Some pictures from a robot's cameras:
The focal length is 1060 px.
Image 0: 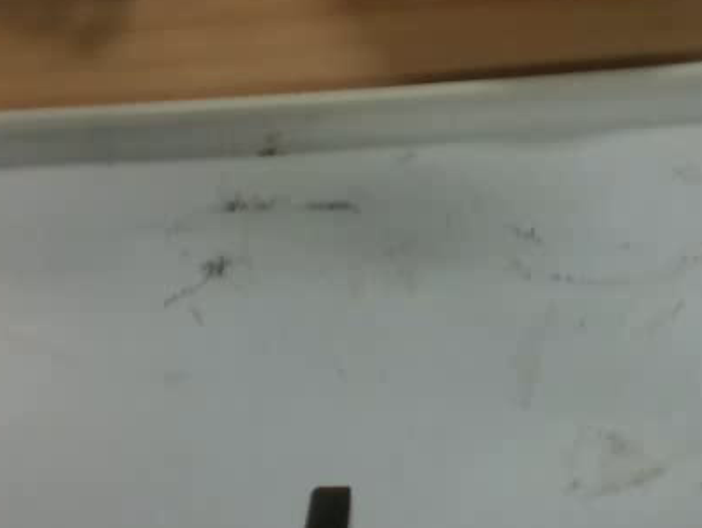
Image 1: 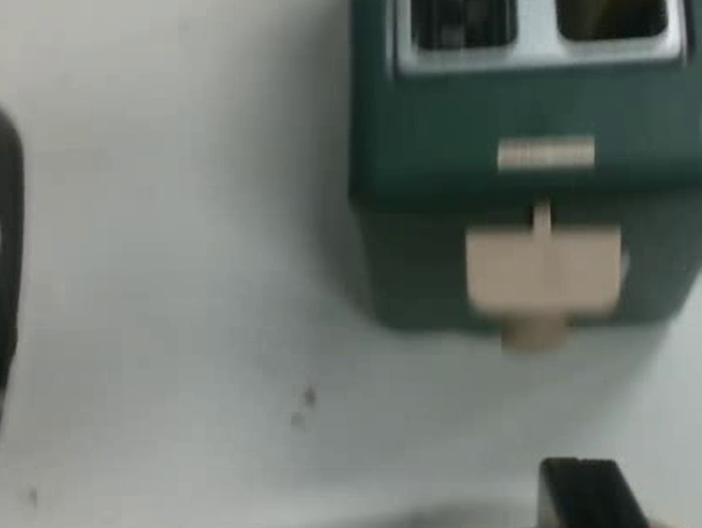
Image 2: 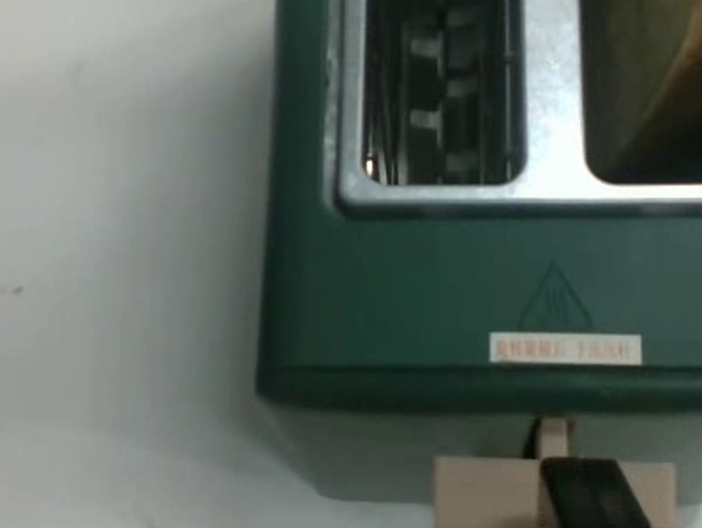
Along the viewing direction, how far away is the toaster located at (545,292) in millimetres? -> approximately 217 millimeters
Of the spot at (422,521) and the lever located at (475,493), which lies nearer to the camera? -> the lever located at (475,493)
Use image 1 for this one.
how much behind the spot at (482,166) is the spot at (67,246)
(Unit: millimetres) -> approximately 190 millimeters
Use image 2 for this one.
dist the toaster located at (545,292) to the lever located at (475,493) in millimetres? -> approximately 44 millimeters
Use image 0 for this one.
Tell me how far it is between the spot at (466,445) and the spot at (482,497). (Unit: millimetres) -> approximately 19 millimeters
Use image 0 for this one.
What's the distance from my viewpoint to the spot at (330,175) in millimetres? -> approximately 381 millimeters
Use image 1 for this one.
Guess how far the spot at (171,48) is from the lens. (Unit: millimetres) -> approximately 559 millimeters
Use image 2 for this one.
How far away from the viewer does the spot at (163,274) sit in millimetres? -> approximately 403 millimeters
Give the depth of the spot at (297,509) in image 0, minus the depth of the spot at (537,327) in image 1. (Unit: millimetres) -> -69 millimeters
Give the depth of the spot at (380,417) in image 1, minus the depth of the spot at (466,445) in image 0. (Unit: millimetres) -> 112 millimeters
